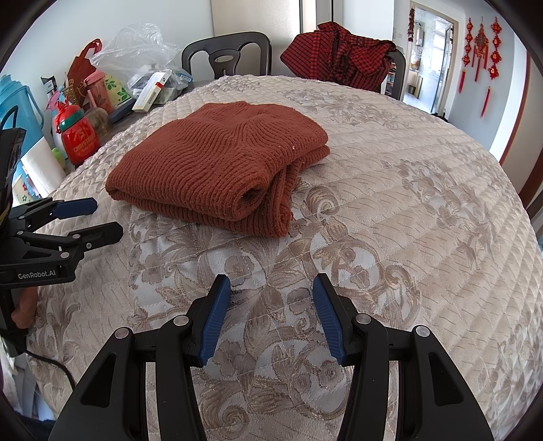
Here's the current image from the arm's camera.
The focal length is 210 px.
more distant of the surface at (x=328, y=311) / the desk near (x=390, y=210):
The desk near (x=390, y=210)
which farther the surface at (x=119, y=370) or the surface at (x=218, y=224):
The surface at (x=218, y=224)
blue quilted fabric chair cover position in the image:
No blue quilted fabric chair cover in this image
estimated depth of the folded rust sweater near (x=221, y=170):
12.5 cm
